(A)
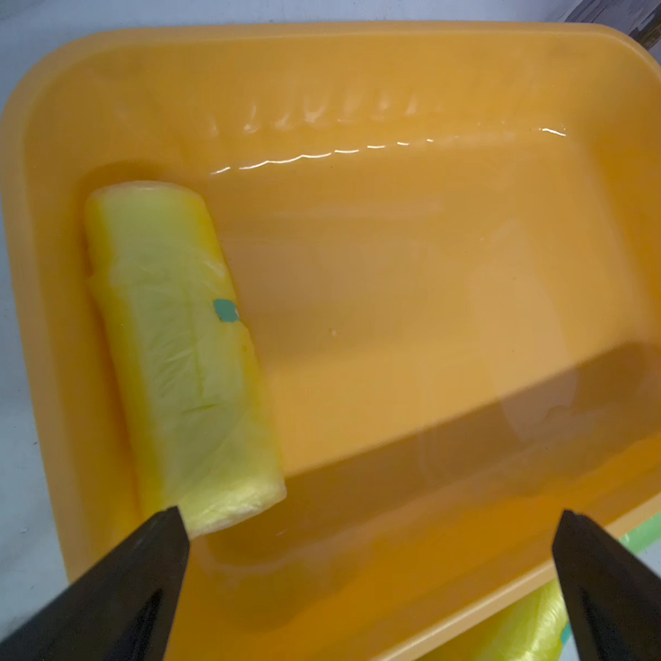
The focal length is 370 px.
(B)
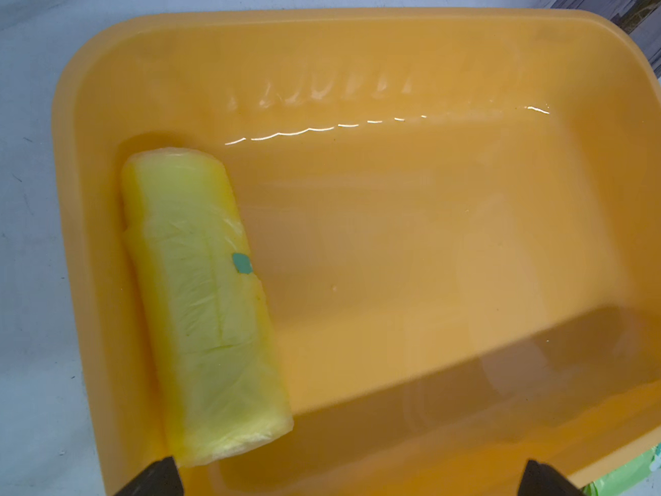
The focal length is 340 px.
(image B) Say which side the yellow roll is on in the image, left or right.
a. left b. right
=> a. left
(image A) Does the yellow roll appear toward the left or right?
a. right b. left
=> b. left
